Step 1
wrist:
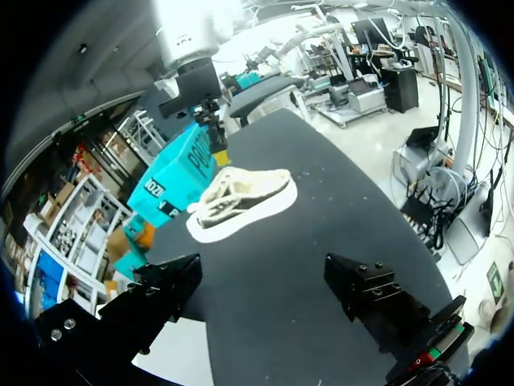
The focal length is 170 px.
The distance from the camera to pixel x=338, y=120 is 169 centimetres.
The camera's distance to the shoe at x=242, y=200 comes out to 31 centimetres.
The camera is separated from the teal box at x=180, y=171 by 46 centimetres.
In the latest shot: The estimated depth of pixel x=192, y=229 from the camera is 37 centimetres.
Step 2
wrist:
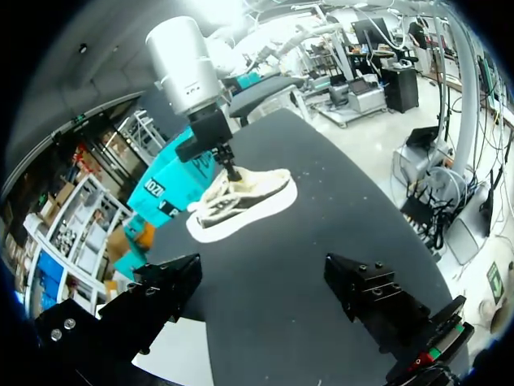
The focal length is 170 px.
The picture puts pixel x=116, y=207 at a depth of 189 centimetres.
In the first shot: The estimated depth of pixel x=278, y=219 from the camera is 33 centimetres.
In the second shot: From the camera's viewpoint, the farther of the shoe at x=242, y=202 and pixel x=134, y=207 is pixel x=134, y=207.
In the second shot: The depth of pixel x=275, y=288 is 24 centimetres.
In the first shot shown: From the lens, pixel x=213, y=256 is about 35 centimetres away.
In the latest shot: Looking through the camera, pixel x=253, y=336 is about 19 centimetres away.
